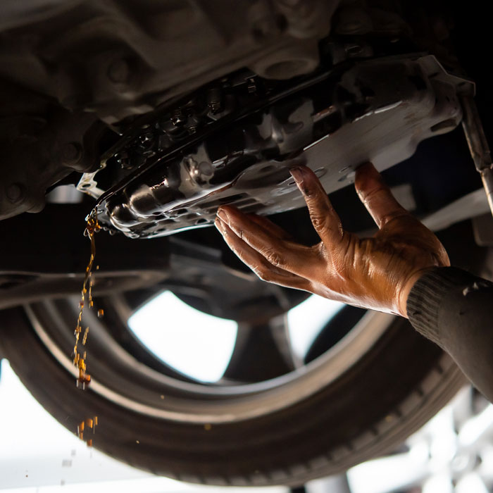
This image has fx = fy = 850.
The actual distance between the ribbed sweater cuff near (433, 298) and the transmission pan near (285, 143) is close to 174 mm.
